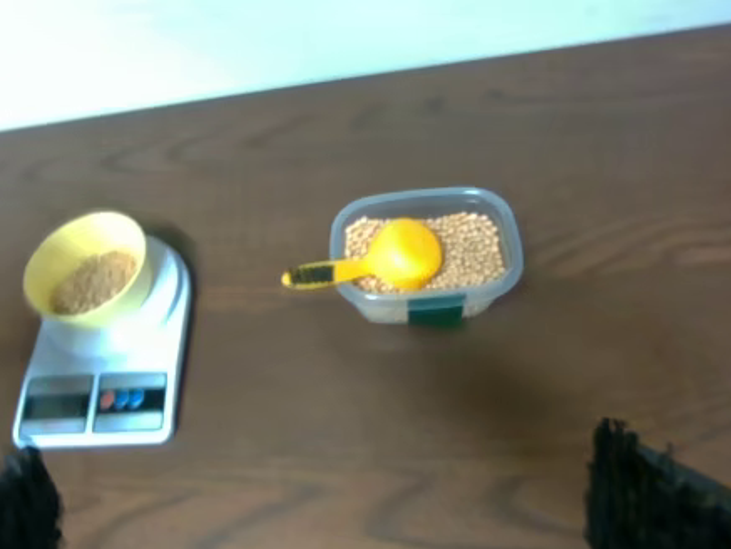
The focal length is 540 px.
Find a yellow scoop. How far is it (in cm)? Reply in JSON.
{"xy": [402, 260], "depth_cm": 45.7}
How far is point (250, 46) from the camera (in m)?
0.677
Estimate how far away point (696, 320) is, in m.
0.462
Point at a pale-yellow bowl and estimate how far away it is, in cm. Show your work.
Position in the image: (101, 233)
Endpoints: (30, 303), (145, 245)
Size in the image = √((145 − 30)² + (303 − 245)²) = 129 px
Physical size ≈ 11.6 cm
Distance = focal length × physical size ÷ size in the image = 540 × 11.6 ÷ 129 = 48.6 cm
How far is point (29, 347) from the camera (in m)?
0.567
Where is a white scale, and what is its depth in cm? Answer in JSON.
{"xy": [101, 385], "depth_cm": 50.3}
